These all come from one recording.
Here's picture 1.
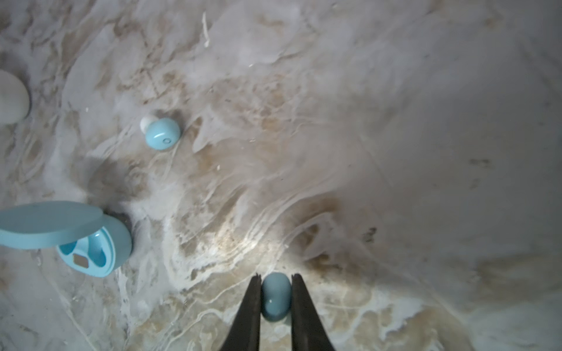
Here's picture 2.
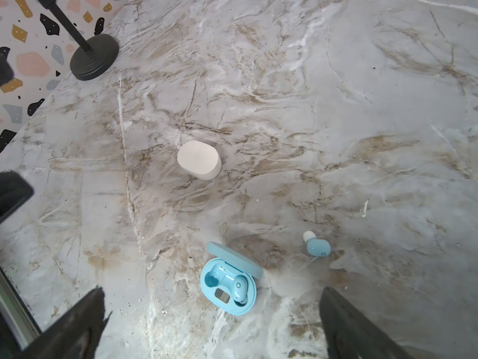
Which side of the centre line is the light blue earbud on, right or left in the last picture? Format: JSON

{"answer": "right"}

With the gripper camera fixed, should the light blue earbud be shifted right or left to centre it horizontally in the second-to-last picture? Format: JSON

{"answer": "right"}

